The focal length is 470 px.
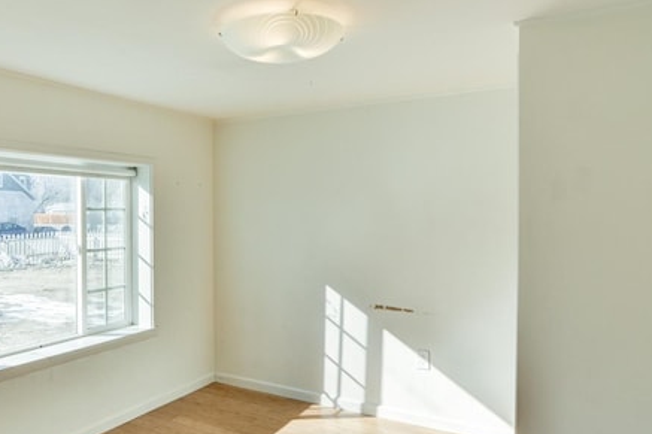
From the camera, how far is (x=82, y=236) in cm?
320

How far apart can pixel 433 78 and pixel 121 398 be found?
3.08 m

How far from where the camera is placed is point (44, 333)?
9.78 feet

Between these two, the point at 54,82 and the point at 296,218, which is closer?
the point at 54,82

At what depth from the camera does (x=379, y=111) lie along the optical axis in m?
3.60

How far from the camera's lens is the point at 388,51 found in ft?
8.12

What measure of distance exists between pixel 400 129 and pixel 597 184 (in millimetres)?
1689

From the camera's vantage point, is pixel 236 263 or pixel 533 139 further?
pixel 236 263

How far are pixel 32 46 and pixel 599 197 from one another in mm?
2627

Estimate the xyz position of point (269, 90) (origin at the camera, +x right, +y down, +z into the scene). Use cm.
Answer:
(-39, -86, 316)

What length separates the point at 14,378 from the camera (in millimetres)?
2570

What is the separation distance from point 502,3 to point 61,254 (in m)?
2.99

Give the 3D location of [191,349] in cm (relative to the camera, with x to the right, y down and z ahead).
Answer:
(-118, 116, 398)

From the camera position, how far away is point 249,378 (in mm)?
4104

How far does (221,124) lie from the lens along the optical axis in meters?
4.21

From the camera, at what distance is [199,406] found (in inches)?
144

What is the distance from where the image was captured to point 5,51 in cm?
219

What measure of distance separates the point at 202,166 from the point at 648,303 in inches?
128

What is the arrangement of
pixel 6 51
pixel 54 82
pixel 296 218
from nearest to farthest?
pixel 6 51 → pixel 54 82 → pixel 296 218

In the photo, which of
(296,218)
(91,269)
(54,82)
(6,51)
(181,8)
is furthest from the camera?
(296,218)

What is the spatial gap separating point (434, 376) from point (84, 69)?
3.05 meters

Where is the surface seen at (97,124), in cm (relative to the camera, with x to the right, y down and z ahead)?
(-158, -64, 308)

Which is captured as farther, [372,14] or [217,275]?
[217,275]
